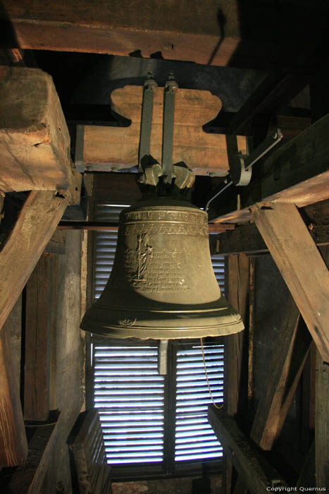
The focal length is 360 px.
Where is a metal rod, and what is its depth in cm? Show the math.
Location: (168, 129)
Endpoints: (166, 183), (170, 74)
Span in the image = √((170 - 166)² + (183 - 74)²) = 109 px
Real span ≈ 58.9 cm
Distance from the camera = focal length × real span / span in the image = 360 × 58.9 / 109 = 194.5 cm
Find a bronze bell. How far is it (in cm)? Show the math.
Location: (163, 277)
Endpoints: (158, 338), (167, 197)
Span in the image = √((167 - 158)² + (338 - 197)²) = 141 px
Real span ≈ 76.4 cm
Distance from the camera = focal length × real span / span in the image = 360 × 76.4 / 141 = 195.1 cm
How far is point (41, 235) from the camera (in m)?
2.010
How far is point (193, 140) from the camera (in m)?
2.069
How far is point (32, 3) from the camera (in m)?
1.661
